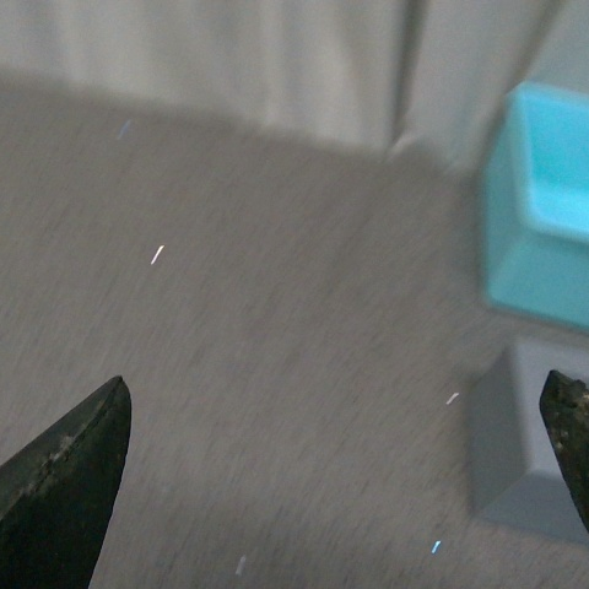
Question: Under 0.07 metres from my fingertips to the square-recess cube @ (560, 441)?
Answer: Yep

